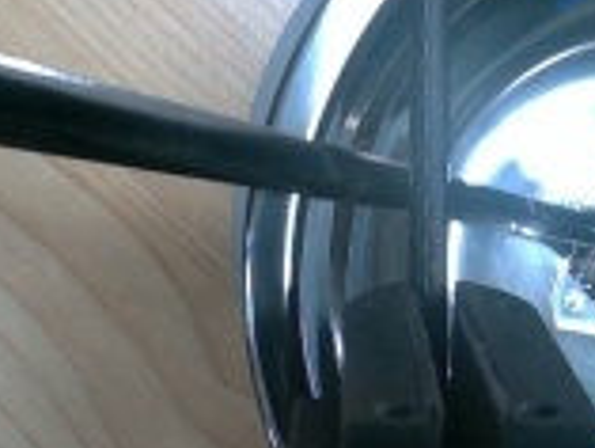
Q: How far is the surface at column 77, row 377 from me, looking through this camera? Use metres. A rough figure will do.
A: Around 0.16 m.
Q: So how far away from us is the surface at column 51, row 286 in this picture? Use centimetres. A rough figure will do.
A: Looks like 16 cm.
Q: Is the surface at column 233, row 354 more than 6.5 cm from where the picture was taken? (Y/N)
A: Y
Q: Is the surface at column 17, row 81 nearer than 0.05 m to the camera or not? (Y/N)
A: N
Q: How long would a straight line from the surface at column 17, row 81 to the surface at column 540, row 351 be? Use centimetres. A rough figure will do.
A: It comes to 6 cm.
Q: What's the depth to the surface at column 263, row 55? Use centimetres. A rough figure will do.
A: Depth: 16 cm.
